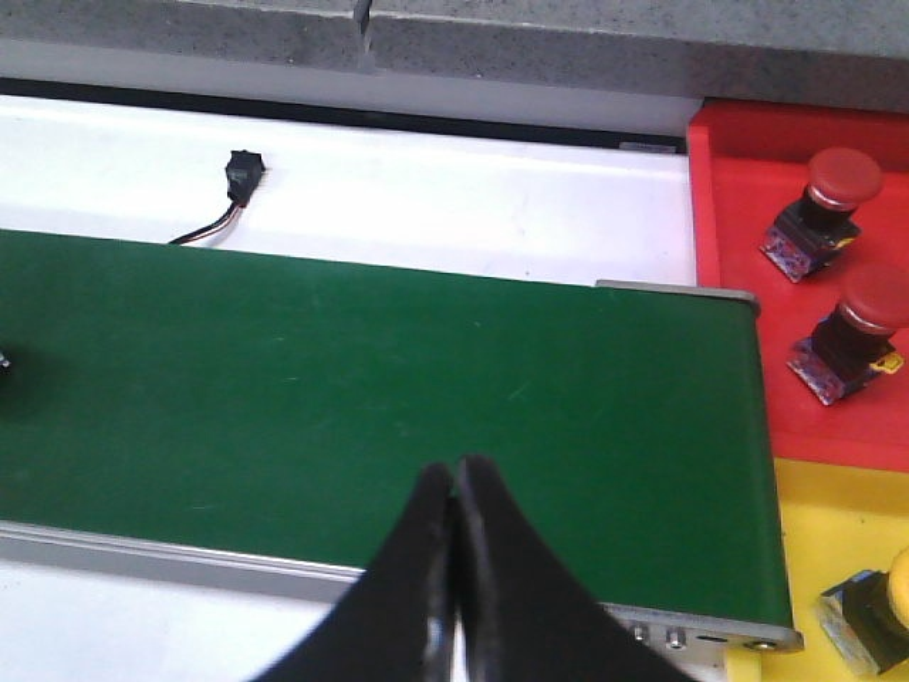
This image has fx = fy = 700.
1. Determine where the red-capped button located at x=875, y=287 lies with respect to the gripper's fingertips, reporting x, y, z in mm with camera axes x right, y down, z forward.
[194, -49, 210]
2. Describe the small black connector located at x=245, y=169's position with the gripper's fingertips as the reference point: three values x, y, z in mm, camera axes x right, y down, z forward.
[-140, -136, 354]
